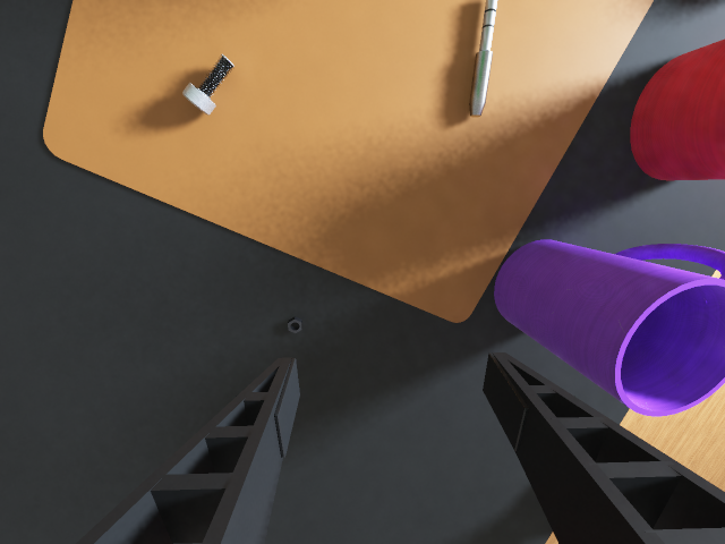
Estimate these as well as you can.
> Calculate the distance from the bolt at <209, 86> to the plug at <483, 61>.
Measured point to point, the bolt at <209, 86> and the plug at <483, 61> are 15.5 centimetres apart.
> Which object, the point at <687, 194> or the mug at <607, 309>, has more distance to the camera?
Seen from the camera, of the point at <687, 194> and the mug at <607, 309> the further one is the point at <687, 194>.
> In terms of distance from the camera, does the nut at <295, 329> exceed the bolt at <209, 86>? Return a boolean.
true
> Give the depth of the point at <495, 423> relative to the camera.
The distance from the camera to the point at <495, 423> is 26.7 centimetres.
> What's the depth of the plug at <483, 61> in this frame?
The distance between the camera and the plug at <483, 61> comes out to 17.5 centimetres.
> the depth at the point at <13, 258>?
From the lens, the point at <13, 258> is about 18.0 centimetres away.
> What's the z-distance of the point at <199, 421> from the camera?
The point at <199, 421> lies at roughly 22.6 centimetres from the camera.
> what is distance of the point at <472, 27> to the camera
The distance from the camera to the point at <472, 27> is 17.8 centimetres.
